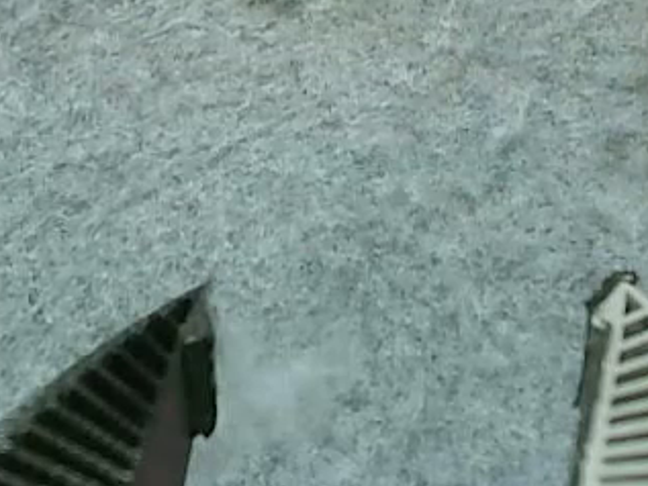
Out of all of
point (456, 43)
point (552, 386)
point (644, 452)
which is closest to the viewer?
point (644, 452)

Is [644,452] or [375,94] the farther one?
[375,94]

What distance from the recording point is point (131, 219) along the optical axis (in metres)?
0.192

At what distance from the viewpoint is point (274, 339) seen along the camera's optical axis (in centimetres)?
18.2

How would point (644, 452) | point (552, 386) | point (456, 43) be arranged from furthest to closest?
1. point (456, 43)
2. point (552, 386)
3. point (644, 452)

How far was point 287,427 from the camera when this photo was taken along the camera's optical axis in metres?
0.177

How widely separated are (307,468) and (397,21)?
0.310 feet

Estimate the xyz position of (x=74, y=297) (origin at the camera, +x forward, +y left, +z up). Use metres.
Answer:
(0.189, 0.051, -0.011)

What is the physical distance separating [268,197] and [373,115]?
0.028 m

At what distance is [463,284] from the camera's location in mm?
181

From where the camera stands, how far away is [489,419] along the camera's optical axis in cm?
17.4

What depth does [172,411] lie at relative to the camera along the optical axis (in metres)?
0.114

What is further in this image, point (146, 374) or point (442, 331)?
point (442, 331)

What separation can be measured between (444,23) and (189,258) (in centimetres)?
7.4

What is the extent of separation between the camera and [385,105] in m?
0.193

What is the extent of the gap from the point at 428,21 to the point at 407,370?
0.075m

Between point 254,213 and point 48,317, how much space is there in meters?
0.047

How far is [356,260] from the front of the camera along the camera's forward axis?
184mm

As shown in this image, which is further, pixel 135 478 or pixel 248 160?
pixel 248 160

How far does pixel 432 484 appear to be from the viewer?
0.563 ft

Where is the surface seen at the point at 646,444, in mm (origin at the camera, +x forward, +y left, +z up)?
(96, -32, -20)

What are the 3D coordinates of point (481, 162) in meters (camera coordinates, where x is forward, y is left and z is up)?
(0.187, -0.032, 0.016)
